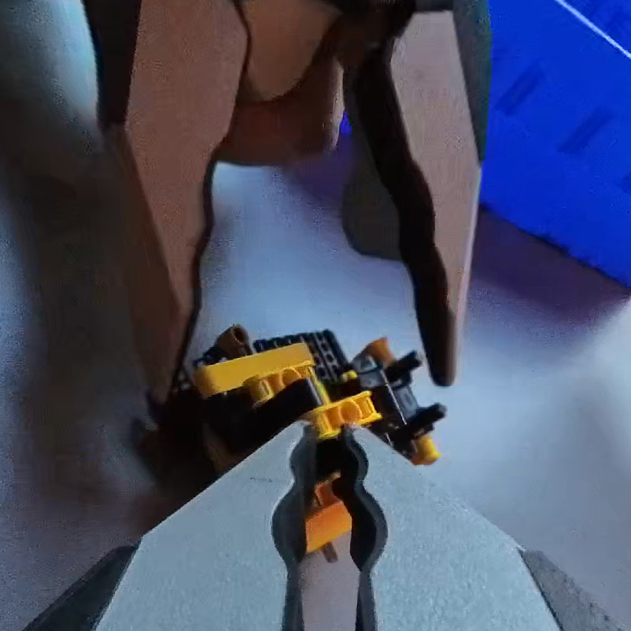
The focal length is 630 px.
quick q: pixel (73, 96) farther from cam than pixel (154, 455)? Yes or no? Yes.
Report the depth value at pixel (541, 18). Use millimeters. 324 mm.
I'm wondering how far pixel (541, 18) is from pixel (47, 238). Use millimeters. 235 mm.
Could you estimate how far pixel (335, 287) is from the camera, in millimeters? 289 mm.
